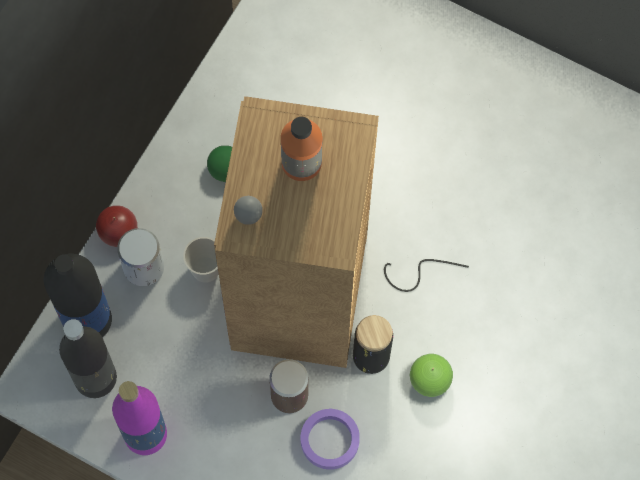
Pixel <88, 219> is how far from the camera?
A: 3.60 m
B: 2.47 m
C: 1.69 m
A
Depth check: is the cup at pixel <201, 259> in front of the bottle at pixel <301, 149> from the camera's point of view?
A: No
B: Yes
A
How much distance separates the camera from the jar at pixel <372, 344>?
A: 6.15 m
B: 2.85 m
B
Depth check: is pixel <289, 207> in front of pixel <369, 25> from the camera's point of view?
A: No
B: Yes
B
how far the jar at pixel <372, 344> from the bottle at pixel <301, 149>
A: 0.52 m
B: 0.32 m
A
